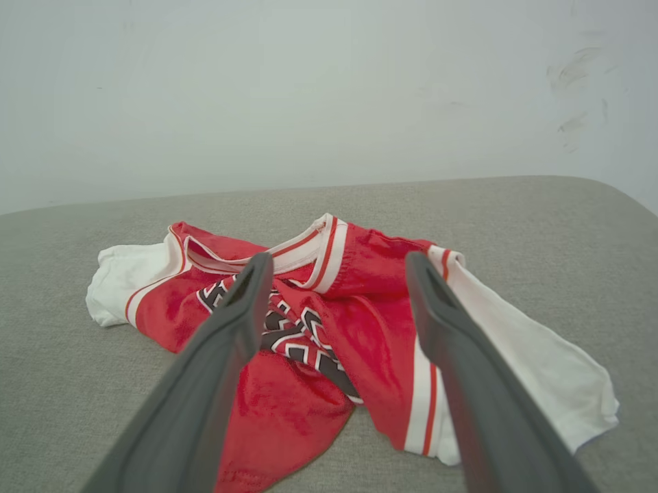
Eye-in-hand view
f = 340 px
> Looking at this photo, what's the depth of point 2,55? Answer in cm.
59.6
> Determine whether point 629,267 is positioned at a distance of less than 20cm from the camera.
No
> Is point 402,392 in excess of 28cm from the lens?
No
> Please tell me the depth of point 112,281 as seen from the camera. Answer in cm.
33.7
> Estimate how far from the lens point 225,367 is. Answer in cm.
7.3
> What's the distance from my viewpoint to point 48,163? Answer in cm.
72.0
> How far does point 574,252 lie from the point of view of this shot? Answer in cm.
32.7
